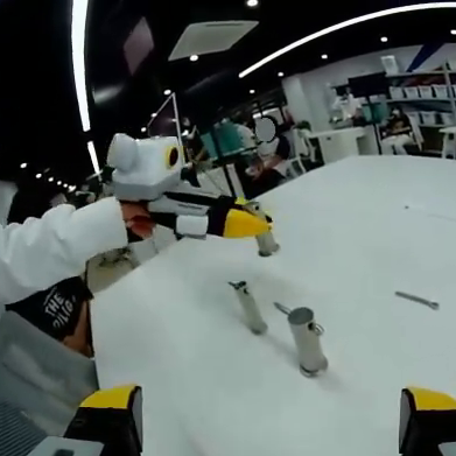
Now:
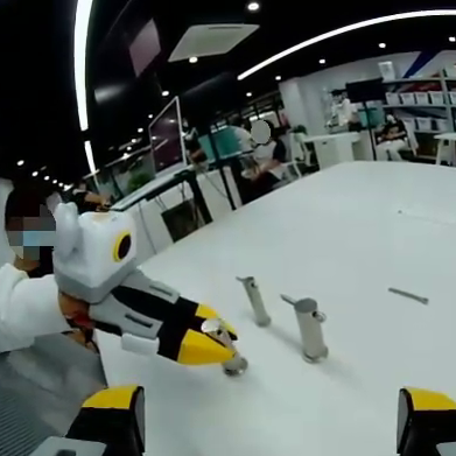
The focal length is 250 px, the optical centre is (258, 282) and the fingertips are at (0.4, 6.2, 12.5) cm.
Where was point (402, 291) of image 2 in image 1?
[410, 295]
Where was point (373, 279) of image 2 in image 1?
[378, 282]
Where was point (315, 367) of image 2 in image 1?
[313, 381]
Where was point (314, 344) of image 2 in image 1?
[311, 357]
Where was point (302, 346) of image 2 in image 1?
[299, 359]
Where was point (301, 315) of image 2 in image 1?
[295, 327]
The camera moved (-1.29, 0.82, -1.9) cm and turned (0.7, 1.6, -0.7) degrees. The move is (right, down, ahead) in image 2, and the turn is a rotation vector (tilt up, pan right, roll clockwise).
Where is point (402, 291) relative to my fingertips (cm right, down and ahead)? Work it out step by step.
In image 1: (410, 295)
Lens distortion: too large to triangulate
Depth by eye ≈ 26.1 cm
Right of the camera ≈ 17.1 cm
Down from the camera ≈ 1.1 cm
Offset = (right, down, depth) - fingertips = (17.1, 1.1, 26.1) - (0.4, 6.2, 12.5) = (16.7, -5.1, 13.6) cm
Would the fingertips close on that exact spot? no
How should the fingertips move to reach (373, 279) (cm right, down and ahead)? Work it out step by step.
In image 1: (378, 282)
Lens distortion: too large to triangulate
Depth by eye ≈ 29.8 cm
Right of the camera ≈ 14.9 cm
Down from the camera ≈ -0.5 cm
Offset = (right, down, depth) - fingertips = (14.9, -0.5, 29.8) - (0.4, 6.2, 12.5) = (14.5, -6.7, 17.3) cm
Would the fingertips close on that exact spot? no
